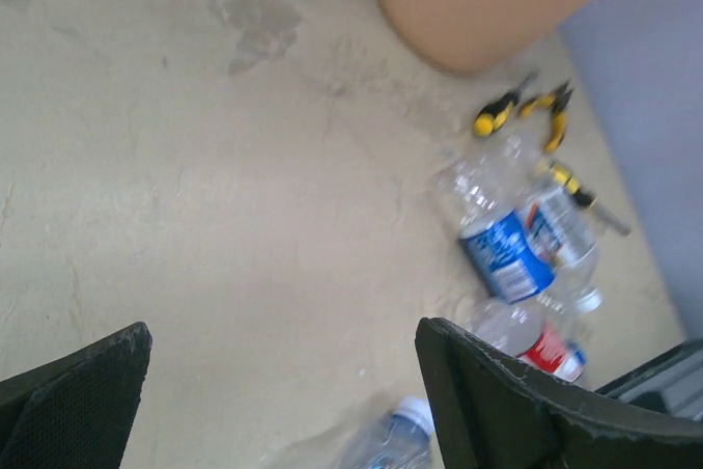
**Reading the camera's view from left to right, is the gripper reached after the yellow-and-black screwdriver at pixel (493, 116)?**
No

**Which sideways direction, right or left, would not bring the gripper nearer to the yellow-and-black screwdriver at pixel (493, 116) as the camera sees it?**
Left

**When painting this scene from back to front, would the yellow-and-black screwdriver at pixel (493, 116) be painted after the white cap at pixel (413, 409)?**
No

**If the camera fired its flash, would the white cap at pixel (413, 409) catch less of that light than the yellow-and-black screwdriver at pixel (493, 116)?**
No

